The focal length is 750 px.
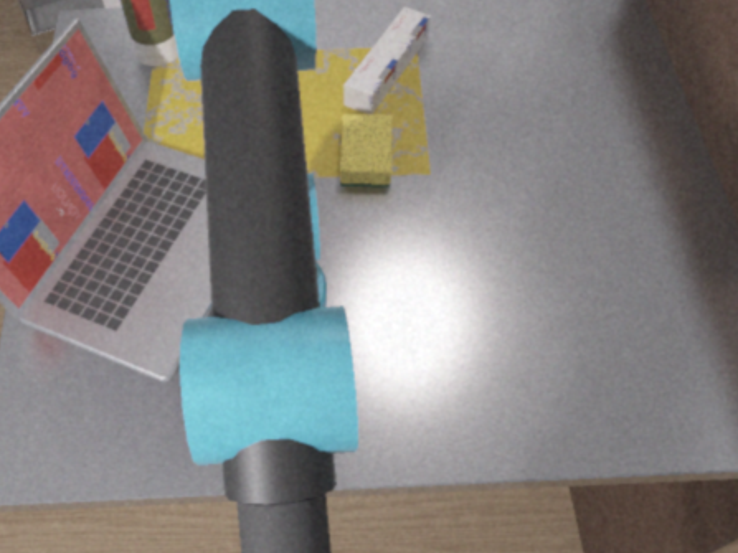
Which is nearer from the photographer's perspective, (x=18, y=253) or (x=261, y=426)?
(x=261, y=426)

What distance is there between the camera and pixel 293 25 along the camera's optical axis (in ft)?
1.858

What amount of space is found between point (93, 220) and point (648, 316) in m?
0.736

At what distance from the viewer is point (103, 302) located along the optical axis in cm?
94.0

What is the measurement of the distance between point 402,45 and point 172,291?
52.4 centimetres

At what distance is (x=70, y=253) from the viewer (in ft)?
3.217

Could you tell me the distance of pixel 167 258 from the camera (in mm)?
982

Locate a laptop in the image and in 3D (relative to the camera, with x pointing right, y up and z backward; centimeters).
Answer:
[78, 213], at (-39.3, 8.6, -99.0)

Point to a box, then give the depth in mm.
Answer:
(387, 61), 1158 mm

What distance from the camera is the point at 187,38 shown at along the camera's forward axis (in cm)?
56.0

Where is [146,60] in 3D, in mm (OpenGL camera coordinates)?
(-355, 344, -1193)

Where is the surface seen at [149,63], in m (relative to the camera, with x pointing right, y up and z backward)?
(-0.351, 0.340, -1.197)

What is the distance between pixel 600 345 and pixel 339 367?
586 millimetres

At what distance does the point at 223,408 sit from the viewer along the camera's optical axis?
43.9 cm

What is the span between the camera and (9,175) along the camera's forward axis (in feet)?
2.880

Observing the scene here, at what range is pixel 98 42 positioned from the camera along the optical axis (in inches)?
48.37

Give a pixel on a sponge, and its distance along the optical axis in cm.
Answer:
(367, 151), 107.2 cm

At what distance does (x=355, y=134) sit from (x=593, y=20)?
46.9 centimetres

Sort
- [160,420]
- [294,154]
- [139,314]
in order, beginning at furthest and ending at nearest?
[139,314] > [160,420] > [294,154]

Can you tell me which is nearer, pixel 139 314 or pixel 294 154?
pixel 294 154
